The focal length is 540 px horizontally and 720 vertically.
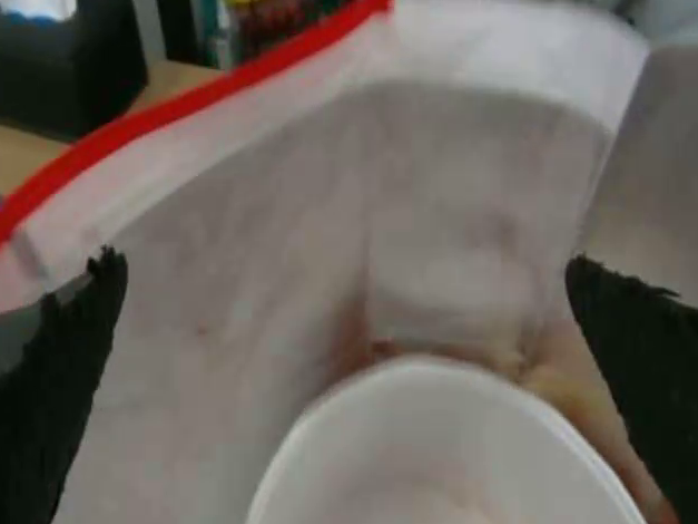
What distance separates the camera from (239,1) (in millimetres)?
905

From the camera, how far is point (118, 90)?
0.651 metres

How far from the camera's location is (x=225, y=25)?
94.0 cm

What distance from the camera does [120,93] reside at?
0.655 meters

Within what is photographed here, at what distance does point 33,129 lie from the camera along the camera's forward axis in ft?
2.094

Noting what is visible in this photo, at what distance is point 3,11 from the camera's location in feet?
2.016

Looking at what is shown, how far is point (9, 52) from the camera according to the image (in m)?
0.585

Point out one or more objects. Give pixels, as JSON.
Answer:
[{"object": "foil-lined bag", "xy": [271, 241]}, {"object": "white plastic bowl", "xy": [451, 521]}]
